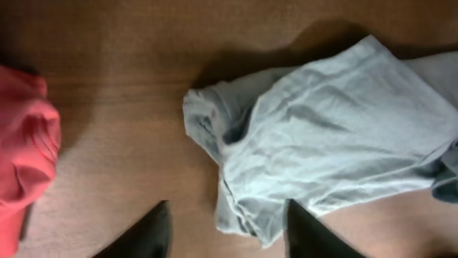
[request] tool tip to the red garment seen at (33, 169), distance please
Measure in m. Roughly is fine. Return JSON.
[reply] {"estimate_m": 0.12}
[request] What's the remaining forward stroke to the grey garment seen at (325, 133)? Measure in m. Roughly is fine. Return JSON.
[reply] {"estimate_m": 0.09}
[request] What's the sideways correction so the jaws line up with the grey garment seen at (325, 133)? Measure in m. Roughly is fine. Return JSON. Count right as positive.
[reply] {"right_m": 0.08}
